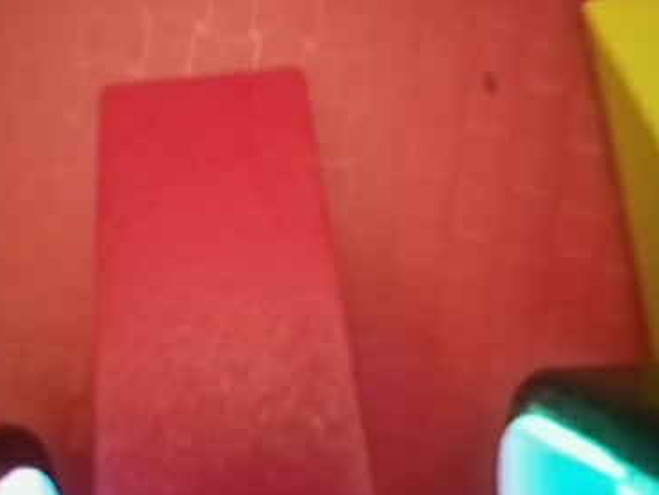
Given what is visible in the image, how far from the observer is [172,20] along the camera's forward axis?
0.287ft

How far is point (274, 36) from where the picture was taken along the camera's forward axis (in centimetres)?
8.9

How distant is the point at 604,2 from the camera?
0.304 ft

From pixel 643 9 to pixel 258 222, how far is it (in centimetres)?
7.1

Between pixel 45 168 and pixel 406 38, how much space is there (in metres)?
0.058

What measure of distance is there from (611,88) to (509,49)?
0.016 metres

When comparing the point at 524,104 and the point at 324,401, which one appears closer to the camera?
the point at 324,401

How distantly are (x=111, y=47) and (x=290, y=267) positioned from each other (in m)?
0.047

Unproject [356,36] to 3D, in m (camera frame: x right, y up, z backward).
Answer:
(0.004, 0.032, -0.091)

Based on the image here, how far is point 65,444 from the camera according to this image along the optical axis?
0.080 m

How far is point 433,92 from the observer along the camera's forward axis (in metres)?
0.091

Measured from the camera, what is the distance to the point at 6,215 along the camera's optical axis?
8.2cm

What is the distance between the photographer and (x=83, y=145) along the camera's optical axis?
84mm

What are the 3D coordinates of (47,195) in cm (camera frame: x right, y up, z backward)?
(-4.1, 0.8, -8.3)

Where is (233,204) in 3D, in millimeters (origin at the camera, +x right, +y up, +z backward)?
(-11, 5, -70)

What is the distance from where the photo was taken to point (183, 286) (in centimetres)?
6.6

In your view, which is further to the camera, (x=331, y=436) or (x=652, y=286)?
(x=652, y=286)

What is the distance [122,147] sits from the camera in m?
0.072

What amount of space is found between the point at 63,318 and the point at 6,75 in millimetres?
38

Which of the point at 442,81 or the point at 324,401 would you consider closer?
the point at 324,401

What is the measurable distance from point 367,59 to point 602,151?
4.0 centimetres
